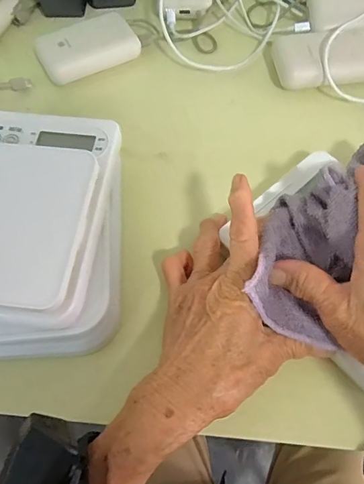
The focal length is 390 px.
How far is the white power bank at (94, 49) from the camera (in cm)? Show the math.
Edges: (40, 64), (133, 30)
Physical span ≈ 10.6 cm
Apparent span = √((133 − 40)² + (64 − 30)²) = 99 px
Depth = focal length × physical span / apparent span = 390 × 10.6 / 99 = 41.8 cm
